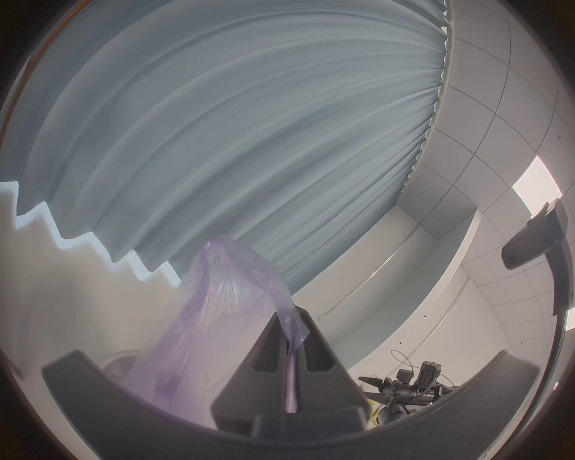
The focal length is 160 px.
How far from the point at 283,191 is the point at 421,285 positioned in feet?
6.238

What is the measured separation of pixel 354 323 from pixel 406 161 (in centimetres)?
234.8

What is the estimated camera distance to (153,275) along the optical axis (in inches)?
21.24

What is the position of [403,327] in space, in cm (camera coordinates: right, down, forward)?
(107.2, 89.5, 107.4)

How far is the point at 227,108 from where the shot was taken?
0.359 m

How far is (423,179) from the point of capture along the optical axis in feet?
5.653

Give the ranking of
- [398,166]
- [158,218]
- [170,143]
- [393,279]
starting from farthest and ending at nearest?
[393,279]
[398,166]
[158,218]
[170,143]

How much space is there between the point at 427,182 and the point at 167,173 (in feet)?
9.006

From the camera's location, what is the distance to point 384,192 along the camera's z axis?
1.647 m

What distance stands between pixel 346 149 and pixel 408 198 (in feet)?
7.284

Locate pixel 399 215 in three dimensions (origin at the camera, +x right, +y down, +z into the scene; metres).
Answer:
(1.997, -0.265, 2.394)

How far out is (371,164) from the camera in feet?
3.397

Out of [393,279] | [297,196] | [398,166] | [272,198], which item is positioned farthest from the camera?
[393,279]

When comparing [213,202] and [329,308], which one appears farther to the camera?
[329,308]

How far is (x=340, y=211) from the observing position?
49.66 inches

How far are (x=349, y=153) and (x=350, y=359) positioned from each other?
5.944 feet

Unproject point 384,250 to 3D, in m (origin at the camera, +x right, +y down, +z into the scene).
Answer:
(1.599, 0.326, 2.286)

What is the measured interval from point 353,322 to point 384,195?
1.891 metres

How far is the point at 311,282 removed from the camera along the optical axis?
2363mm

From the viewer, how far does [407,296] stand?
1.530m

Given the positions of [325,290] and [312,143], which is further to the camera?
[325,290]

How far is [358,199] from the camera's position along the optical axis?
4.317 ft

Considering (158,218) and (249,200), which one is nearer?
(158,218)
